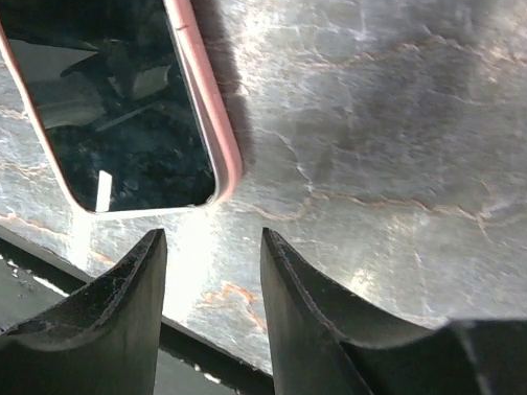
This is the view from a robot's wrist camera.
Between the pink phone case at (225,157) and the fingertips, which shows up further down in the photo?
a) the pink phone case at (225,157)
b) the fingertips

b)

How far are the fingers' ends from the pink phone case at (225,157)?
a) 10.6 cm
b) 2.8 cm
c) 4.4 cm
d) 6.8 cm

b)

